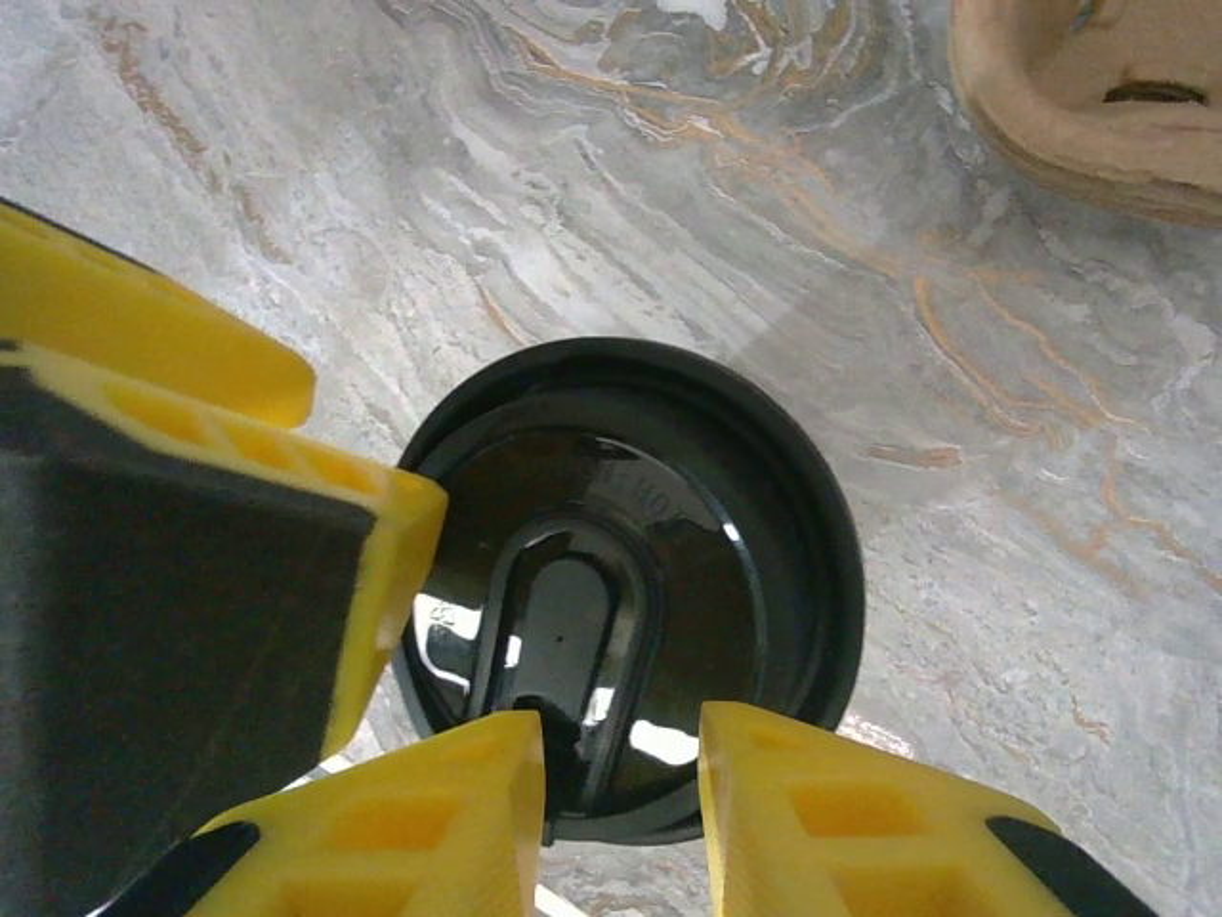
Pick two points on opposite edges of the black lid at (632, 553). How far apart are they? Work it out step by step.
Actual span ≈ 7.9 cm
Edge pixels: (632, 339), (632, 845)
Span in the image = 845 − 339 = 506 px
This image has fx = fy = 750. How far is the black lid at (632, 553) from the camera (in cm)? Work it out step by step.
Distance from the camera = focal length × actual span / span in the image = 750 × 7.9 / 506 = 11.7 cm
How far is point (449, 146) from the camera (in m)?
0.243
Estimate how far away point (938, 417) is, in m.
0.212
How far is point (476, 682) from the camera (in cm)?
12.0
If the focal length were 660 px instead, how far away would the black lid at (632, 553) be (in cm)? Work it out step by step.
Distance from the camera = focal length × actual span / span in the image = 660 × 7.9 / 506 = 10.3 cm
